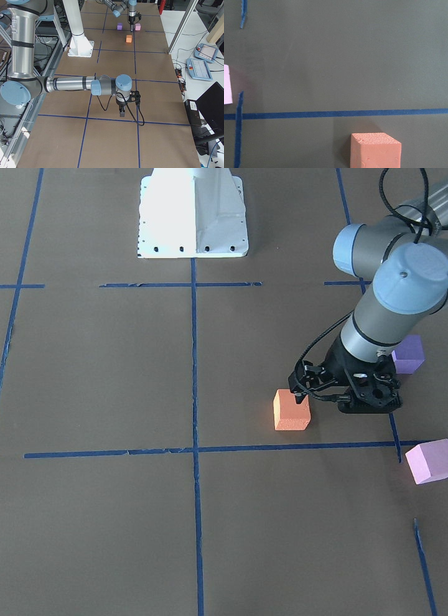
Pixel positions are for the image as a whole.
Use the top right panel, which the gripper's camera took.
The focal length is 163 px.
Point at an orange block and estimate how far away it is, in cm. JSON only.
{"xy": [376, 150], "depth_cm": 21.8}
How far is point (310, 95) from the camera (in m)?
0.27
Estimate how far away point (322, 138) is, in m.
0.27
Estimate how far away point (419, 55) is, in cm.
30.0
